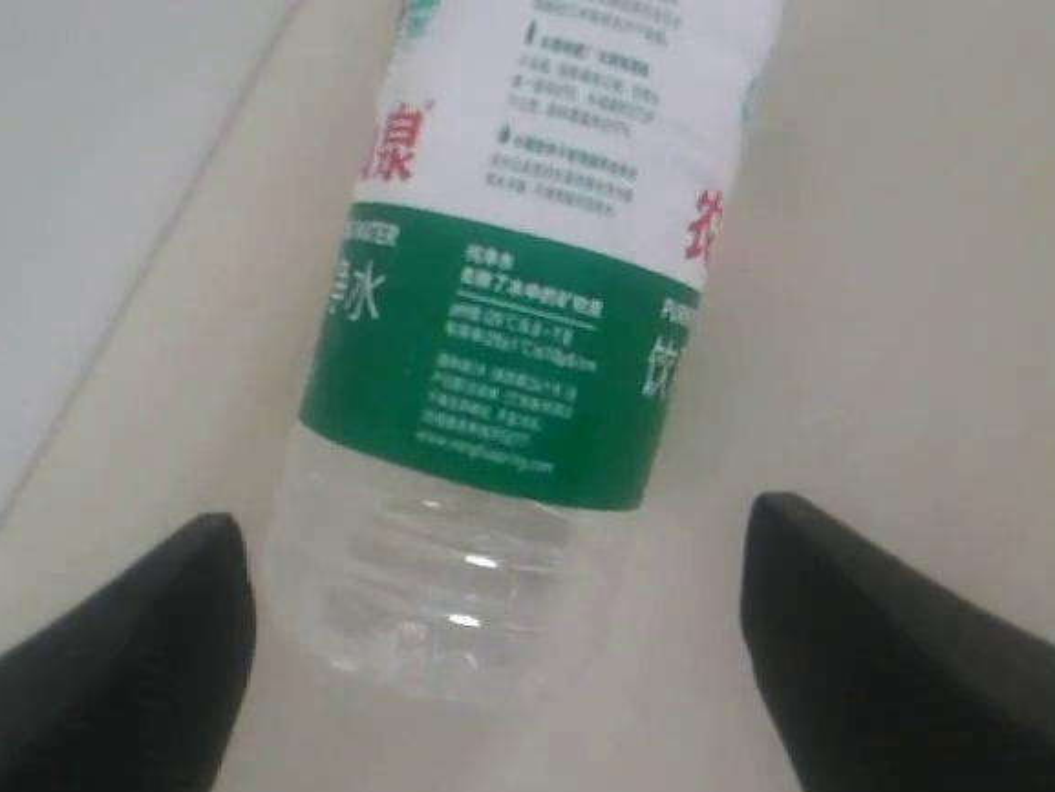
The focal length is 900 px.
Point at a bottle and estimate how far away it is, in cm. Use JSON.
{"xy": [509, 350], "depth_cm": 12.5}
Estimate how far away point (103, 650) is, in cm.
8.5
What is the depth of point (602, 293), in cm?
12.5
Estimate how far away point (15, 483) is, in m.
0.27
